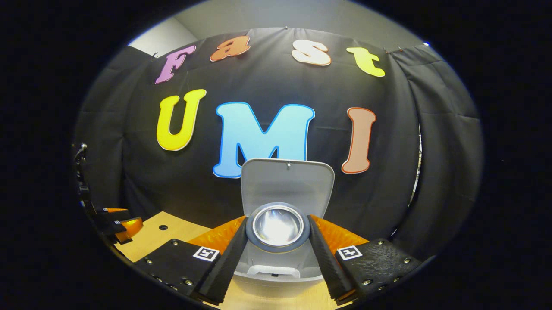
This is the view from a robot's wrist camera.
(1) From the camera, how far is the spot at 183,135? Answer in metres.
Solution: around 0.443 m
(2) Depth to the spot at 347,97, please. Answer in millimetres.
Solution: around 434 mm
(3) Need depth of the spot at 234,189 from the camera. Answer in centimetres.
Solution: around 46.8 cm
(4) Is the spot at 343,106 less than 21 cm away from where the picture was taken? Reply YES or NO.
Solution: NO
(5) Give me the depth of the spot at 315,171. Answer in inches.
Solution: around 9.8 in
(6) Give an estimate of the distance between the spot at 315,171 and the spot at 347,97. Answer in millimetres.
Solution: around 405 mm
